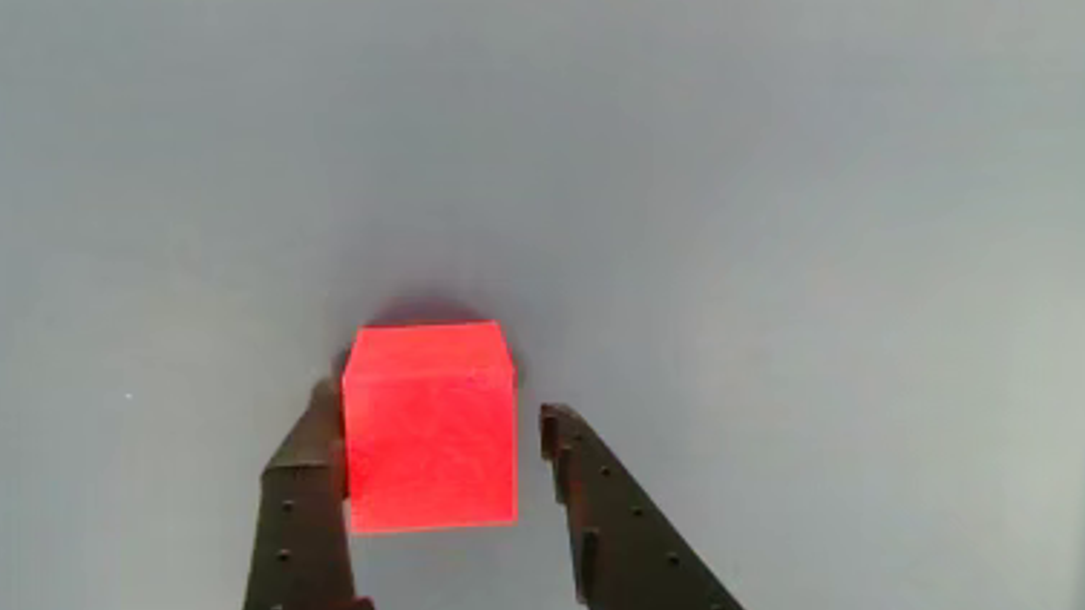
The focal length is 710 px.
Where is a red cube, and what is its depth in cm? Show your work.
Pixel: (433, 410)
Edges: (424, 325), (436, 526)
Size in the image = √((436 - 424)² + (526 - 325)²) = 201 px
Real size ≈ 3.8 cm
Depth = focal length · real size / size in the image = 710 · 3.8 / 201 = 13.4 cm
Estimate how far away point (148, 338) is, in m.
0.148
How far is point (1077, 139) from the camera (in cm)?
16.0
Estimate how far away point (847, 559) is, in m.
0.167
